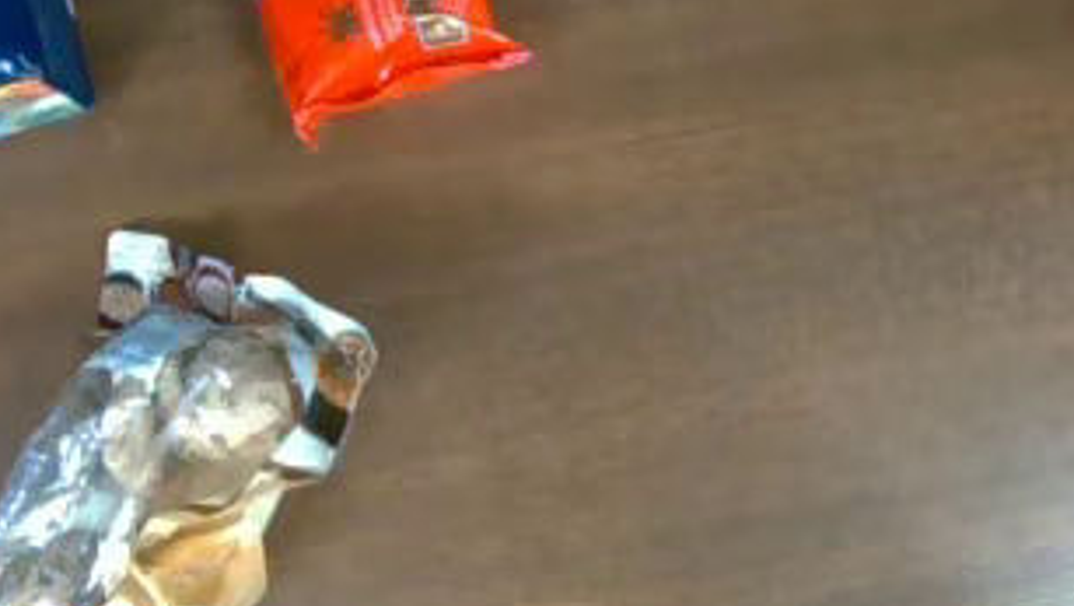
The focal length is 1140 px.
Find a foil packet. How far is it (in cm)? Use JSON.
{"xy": [201, 415], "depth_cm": 36.2}
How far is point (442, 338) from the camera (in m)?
0.424
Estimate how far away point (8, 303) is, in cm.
41.2
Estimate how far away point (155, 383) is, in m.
0.369
